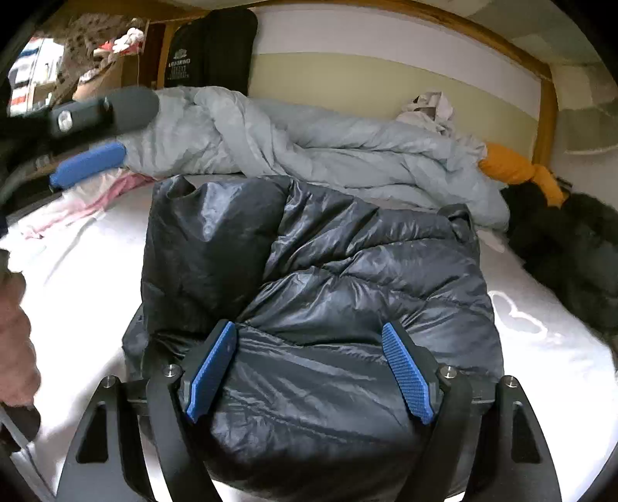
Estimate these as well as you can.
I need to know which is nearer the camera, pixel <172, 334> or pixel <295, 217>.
Pixel <172, 334>.

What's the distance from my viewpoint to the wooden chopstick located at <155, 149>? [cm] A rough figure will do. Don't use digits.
Not in frame.

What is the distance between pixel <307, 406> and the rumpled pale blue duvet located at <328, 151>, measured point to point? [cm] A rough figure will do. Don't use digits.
Sixty-eight centimetres.

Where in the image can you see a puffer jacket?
<328, 309>

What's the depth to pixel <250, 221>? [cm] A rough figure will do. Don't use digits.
Twelve centimetres.

